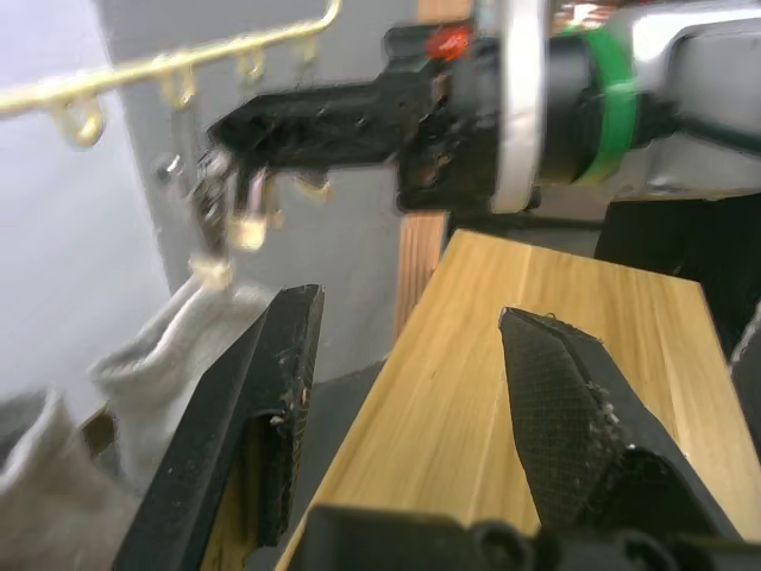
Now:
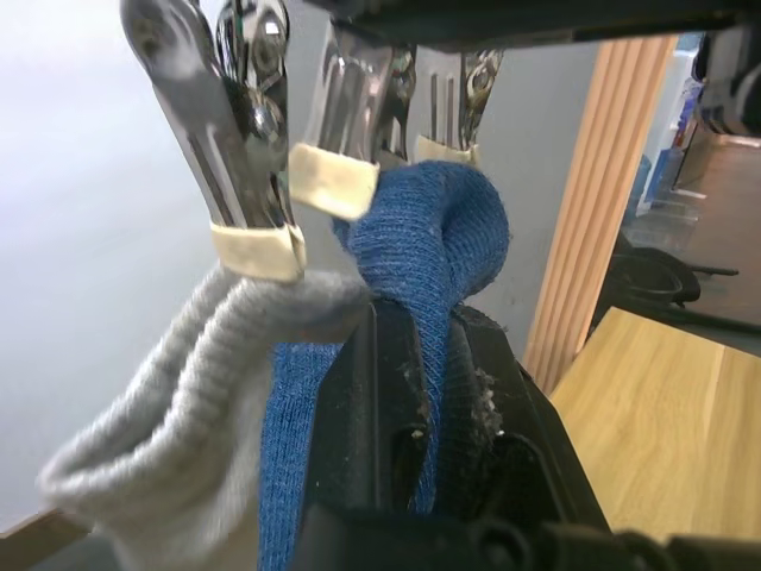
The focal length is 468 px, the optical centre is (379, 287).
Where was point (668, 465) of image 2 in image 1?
[498, 332]
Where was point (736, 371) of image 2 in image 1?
[538, 262]
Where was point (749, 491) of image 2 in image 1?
hidden
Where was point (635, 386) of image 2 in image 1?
[474, 285]
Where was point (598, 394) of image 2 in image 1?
[449, 295]
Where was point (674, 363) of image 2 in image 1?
[500, 264]
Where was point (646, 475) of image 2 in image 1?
[484, 341]
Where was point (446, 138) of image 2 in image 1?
hidden
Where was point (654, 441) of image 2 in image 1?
[488, 319]
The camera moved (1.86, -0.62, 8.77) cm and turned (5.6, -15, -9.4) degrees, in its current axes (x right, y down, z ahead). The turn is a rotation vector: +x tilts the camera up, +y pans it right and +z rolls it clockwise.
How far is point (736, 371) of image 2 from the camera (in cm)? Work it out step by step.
In image 1: (538, 262)
Lens distortion: too large to triangulate
Depth ≈ 38.9 cm
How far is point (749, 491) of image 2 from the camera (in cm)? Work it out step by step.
In image 1: hidden, so can't triangulate
Depth ≈ 28.6 cm
